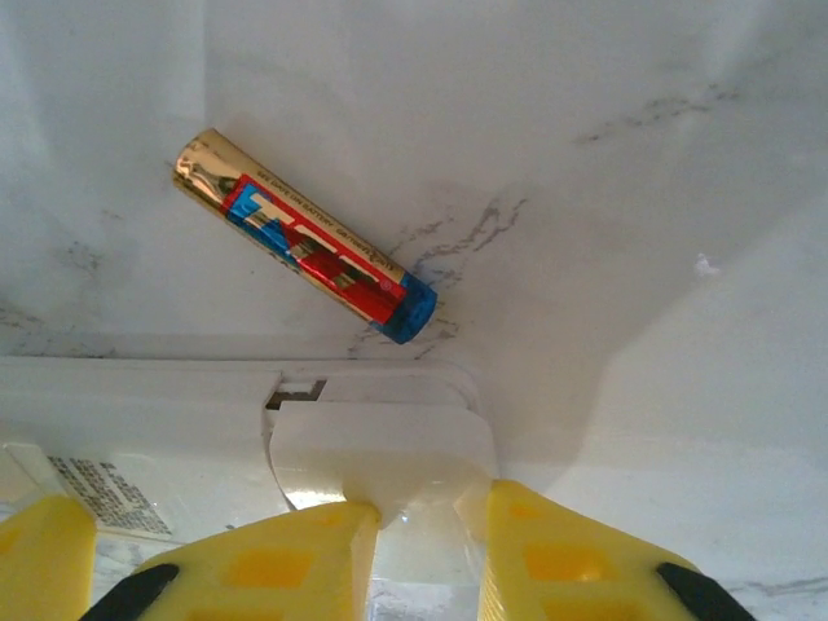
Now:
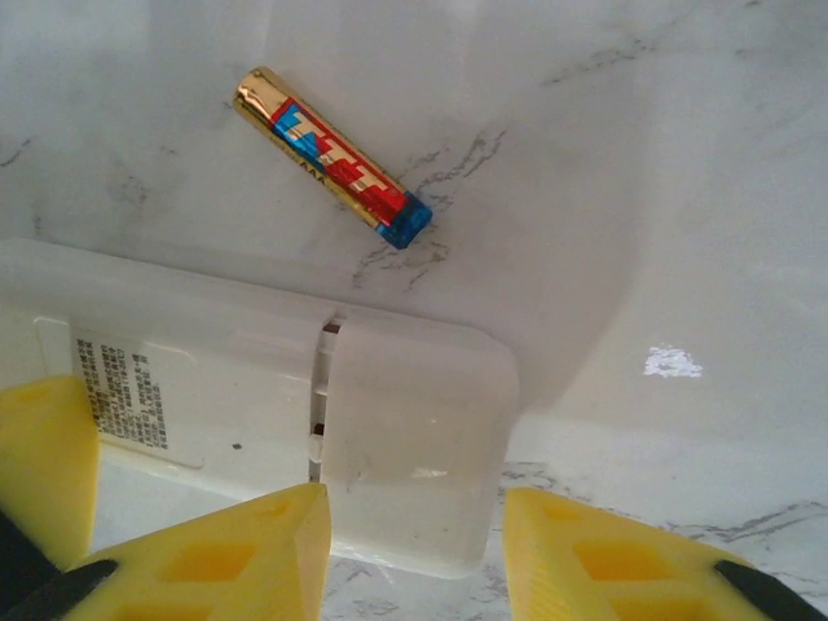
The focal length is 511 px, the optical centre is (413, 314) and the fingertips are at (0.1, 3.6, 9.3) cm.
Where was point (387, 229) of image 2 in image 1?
[383, 327]
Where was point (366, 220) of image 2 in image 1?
[357, 313]
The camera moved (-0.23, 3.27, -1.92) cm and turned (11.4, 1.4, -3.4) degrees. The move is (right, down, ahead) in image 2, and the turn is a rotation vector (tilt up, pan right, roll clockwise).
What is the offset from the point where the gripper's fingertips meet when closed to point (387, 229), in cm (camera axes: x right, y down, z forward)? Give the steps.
Match in image 1: (383, 327)
Lens distortion: small
Without the rotation = (383, 327) rotated by (-11.4, -1.4, 3.4) degrees = (366, 428)
Disparity in y = 428 - 229 = 199 px
Pixels from centre = 428 - 314 = 114 px
Depth = (focal length · move down - pixels from centre · move ahead) / disparity = (511 · 3.27 - 114 · (-1.92)) / 199 = (1670.97 - (-218.88)) / 199 = 1889.85 / 199 = 9.5 cm
Right of the camera = (x - centre x) · depth / focal length = (387 - 413) · 9.5 / 511 = -0.5 cm
Down from the camera = (y - centre y) · depth / focal length = (229 - 314) · 9.5 / 511 = -1.6 cm
Offset = (right, down, depth) - fingertips = (-0.5, -1.6, 9.5) - (0.1, 3.6, 9.3) = (-0.6, -5.2, 0.2) cm
Between the fingers? no
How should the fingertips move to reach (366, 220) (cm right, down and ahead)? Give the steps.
Match in image 1: (357, 313)
Lens distortion: small
Without the rotation = (357, 313) rotated by (-11.4, -1.4, 3.4) degrees = (340, 412)
Disparity in y = 412 - 220 = 192 px
Pixels from centre = 412 - 314 = 98 px
Depth = (focal length · move down - pixels from centre · move ahead) / disparity = (511 · 3.27 - 98 · (-1.92)) / 192 = (1670.97 - (-188.16)) / 192 = 1859.13 / 192 = 9.7 cm
Right of the camera = (x - centre x) · depth / focal length = (366 - 413) · 9.7 / 511 = -0.9 cm
Down from the camera = (y - centre y) · depth / focal length = (220 - 314) · 9.7 / 511 = -1.8 cm
Offset = (right, down, depth) - fingertips = (-0.9, -1.8, 9.7) - (0.1, 3.6, 9.3) = (-1.0, -5.4, 0.4) cm
Between the fingers? no
